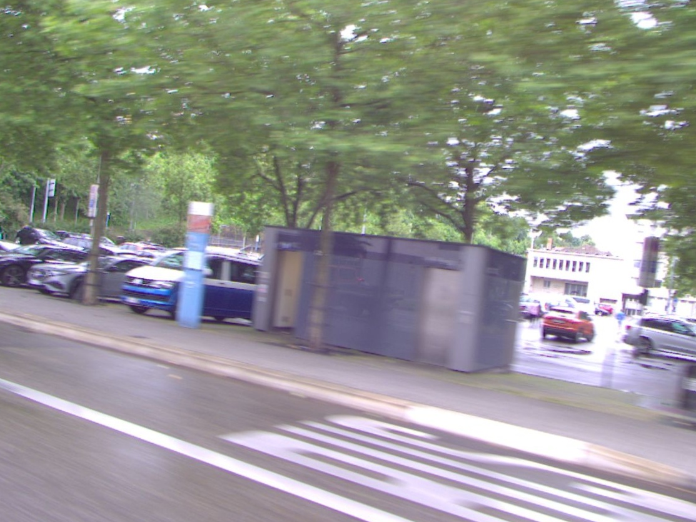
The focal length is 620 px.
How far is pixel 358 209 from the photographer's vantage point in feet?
100.0

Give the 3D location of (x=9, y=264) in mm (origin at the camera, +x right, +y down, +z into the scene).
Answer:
(-10552, 136, 20059)

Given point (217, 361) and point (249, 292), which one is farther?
point (249, 292)

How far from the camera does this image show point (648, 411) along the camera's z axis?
35.4 feet

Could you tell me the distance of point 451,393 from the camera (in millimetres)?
9124

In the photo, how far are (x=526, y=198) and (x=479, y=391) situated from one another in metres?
3.10

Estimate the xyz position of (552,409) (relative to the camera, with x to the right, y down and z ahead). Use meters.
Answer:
(3.06, 2.13, 8.96)

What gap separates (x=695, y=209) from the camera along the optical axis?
2111 cm

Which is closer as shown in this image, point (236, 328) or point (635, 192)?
point (635, 192)

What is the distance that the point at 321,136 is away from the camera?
32.0ft

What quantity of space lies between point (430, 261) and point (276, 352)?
4004 mm

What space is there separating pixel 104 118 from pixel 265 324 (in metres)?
6.26

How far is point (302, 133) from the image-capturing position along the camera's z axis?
975cm

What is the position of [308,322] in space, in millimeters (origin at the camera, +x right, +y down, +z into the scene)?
(-945, 1427, 15005)

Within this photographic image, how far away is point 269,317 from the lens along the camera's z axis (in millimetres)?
15893

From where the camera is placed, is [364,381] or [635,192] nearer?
[364,381]

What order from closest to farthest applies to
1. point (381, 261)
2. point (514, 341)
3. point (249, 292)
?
point (381, 261), point (514, 341), point (249, 292)

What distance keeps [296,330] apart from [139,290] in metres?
4.13

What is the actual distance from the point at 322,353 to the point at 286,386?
3983mm

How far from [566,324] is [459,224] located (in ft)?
23.7

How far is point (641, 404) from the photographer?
475 inches

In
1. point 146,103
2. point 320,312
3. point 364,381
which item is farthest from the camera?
point 320,312

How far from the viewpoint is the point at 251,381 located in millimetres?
8931
